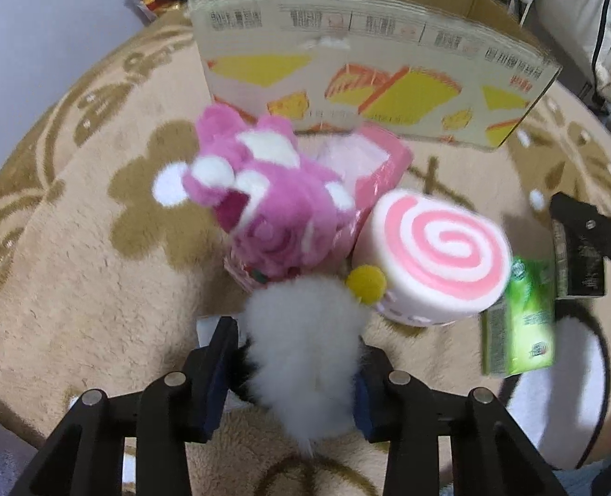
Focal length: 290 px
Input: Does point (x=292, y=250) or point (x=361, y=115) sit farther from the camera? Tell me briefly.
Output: Measured from the camera, the farther of point (x=292, y=250) and point (x=361, y=115) is point (x=361, y=115).
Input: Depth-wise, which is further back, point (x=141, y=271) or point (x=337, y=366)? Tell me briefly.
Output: Of the pair point (x=141, y=271) and point (x=337, y=366), the one farther out is point (x=141, y=271).
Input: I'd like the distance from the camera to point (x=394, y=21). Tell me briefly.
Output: The range from the camera to point (x=394, y=21) is 10.8cm.
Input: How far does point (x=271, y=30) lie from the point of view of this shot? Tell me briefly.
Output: Point (x=271, y=30) sits 11.5cm from the camera.
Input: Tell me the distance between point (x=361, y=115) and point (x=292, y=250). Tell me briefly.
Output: Measured point to point, point (x=361, y=115) and point (x=292, y=250) are 12.6cm apart.
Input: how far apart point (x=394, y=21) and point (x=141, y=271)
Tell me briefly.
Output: The vector from point (x=394, y=21) to point (x=141, y=271) has a length of 20.1cm.
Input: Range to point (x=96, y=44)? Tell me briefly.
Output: Point (x=96, y=44) appears at a camera distance of 67.6cm.
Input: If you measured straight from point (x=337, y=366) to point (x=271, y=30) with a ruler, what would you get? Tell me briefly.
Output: A straight line from point (x=337, y=366) to point (x=271, y=30) would be 15.3cm long.
